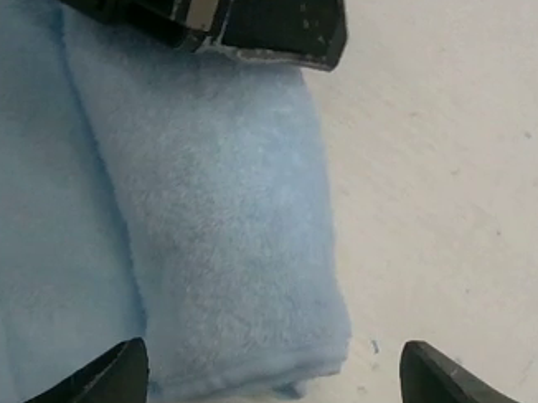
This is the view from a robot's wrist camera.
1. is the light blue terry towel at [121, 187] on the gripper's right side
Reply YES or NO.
NO.
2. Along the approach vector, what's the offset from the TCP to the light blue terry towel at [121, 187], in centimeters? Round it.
6 cm.
